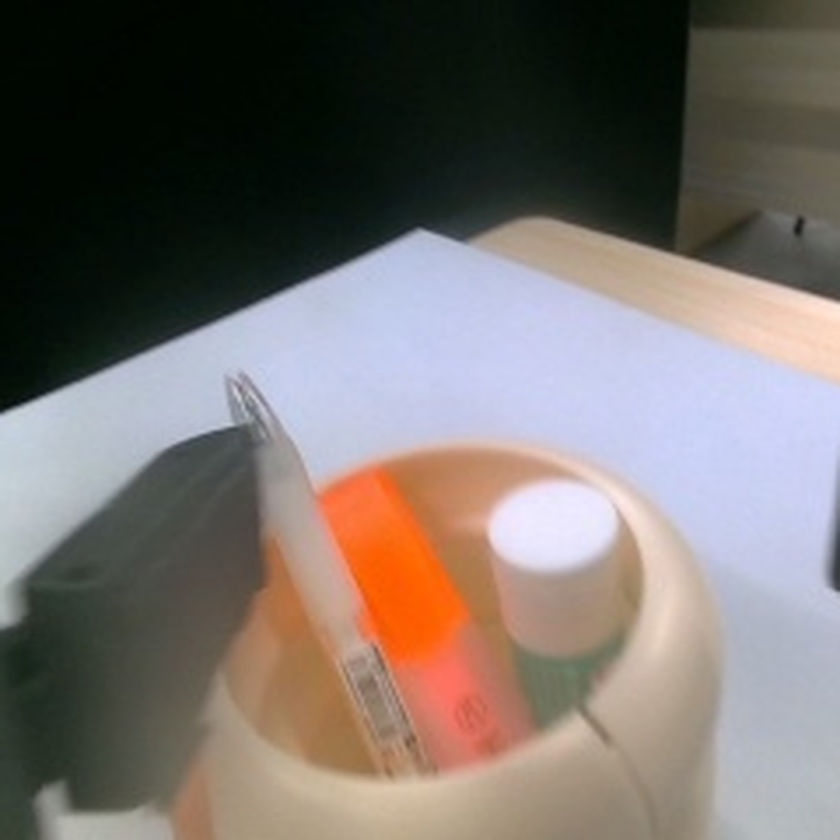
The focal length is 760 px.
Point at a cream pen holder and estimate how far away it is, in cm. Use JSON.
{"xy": [610, 778], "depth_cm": 10.9}
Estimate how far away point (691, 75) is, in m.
1.479
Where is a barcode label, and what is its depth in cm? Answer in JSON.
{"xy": [365, 673], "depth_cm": 15.1}
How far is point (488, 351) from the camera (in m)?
0.393
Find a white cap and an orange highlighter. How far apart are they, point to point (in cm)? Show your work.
White cap: at (551, 523), depth ≈ 14.5 cm
Orange highlighter: at (460, 694), depth ≈ 15.5 cm
Difference across the image ≈ 4.0 cm
Depth difference = 15.5 - 14.5 = 1.0 cm
Straight-line distance = √(difference across the image² + depth difference²) = √(4.0² + 1.0²) = 4.1 cm
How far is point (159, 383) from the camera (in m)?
0.422
